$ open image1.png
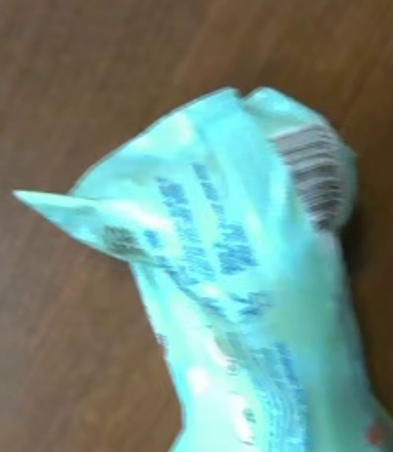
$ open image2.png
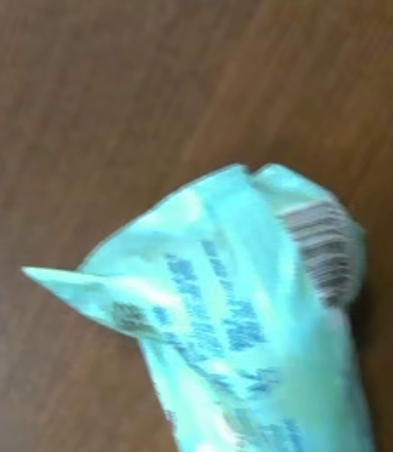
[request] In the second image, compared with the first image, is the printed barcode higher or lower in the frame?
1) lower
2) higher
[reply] 1
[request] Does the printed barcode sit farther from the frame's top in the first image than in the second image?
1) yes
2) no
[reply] 2
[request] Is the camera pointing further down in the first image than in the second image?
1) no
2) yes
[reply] 2
